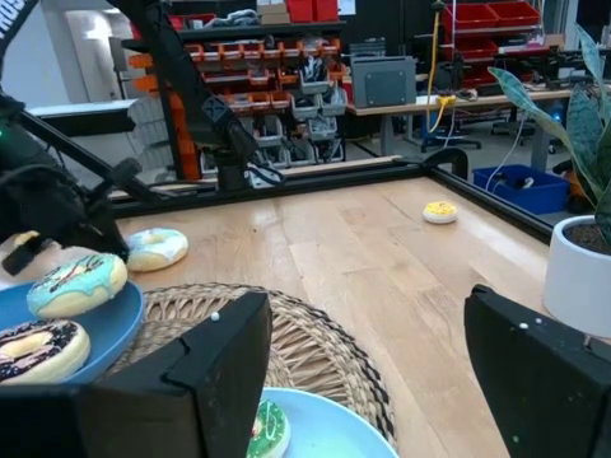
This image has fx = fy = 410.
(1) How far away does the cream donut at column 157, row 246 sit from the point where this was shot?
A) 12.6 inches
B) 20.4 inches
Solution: B
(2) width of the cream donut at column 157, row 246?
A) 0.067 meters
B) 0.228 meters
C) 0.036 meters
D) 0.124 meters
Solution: A
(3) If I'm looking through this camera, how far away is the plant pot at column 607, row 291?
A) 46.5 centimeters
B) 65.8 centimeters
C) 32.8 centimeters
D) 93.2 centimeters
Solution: C
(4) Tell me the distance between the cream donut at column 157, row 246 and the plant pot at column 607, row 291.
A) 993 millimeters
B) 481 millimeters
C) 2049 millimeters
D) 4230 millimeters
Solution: B
